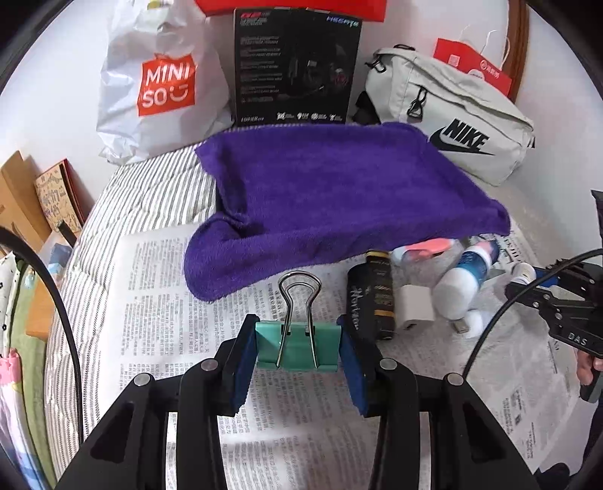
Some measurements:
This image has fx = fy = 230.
Input: What's the depth of the charger plug located at (x=415, y=305) in this frame (inches)? Answer in JSON.
Output: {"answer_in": 5.8}
Input: What's the depth of point (x=391, y=312) in this frame (inches)? Answer in JSON.
Output: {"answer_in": 6.3}
Input: What's the depth of the tube located at (x=371, y=298) in this frame (inches)? Answer in JSON.
Output: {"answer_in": 6.5}
Input: What's the depth of the binder clip located at (x=298, y=343) in this frame (inches)? Answer in JSON.
Output: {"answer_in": 4.1}
Input: What's the depth of the newspaper located at (x=158, y=302) in this frame (inches)? Answer in JSON.
Output: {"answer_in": 6.4}
Input: What's the depth of the towel located at (x=332, y=196) in this frame (inches)? Answer in JSON.
Output: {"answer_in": 9.6}
Input: Check which of the bottle located at (x=464, y=279) and point (x=384, y=142) is farther from the camera. Answer in JSON.
Output: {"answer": "point (x=384, y=142)"}
Input: Is the camera closer to point (x=289, y=85) than to point (x=265, y=121)? Answer in JSON.
Output: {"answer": true}
